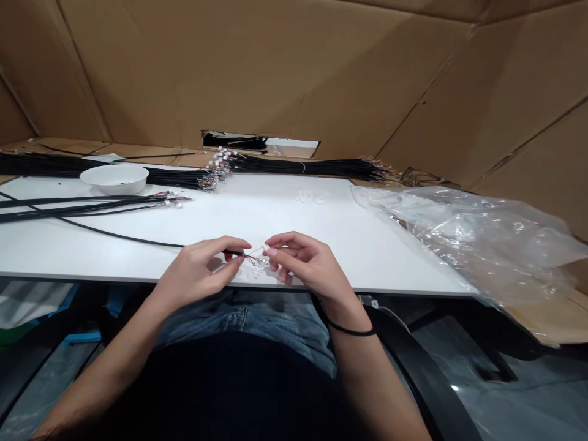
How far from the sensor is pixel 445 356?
1070 millimetres

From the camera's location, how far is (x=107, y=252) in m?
0.21

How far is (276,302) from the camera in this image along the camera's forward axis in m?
0.36

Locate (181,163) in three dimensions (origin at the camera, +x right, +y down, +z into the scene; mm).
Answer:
(-318, -219, 493)

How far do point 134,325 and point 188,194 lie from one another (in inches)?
12.15

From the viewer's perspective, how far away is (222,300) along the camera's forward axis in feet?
1.10

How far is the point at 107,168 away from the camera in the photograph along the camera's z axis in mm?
296

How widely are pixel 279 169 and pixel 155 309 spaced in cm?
51.8

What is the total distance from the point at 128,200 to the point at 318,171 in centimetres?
51.2

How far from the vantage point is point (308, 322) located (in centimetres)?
35.7

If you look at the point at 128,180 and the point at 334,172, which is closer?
the point at 128,180

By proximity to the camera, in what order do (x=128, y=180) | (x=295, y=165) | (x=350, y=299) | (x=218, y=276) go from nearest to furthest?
(x=218, y=276) < (x=350, y=299) < (x=128, y=180) < (x=295, y=165)

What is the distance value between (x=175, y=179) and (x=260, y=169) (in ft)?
0.80

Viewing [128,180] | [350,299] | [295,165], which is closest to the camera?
[350,299]

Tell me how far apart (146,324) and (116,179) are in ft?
1.06

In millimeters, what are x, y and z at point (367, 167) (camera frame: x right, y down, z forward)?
(210, -212, 667)

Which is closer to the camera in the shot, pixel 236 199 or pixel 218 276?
pixel 218 276

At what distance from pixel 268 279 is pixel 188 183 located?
329 millimetres

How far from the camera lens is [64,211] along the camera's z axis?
0.770 ft

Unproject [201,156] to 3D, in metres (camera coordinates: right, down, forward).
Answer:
(-0.286, -0.268, 0.554)

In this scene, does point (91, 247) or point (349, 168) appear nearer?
point (91, 247)

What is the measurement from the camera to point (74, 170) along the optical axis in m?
0.31

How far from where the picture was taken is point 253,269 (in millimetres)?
265
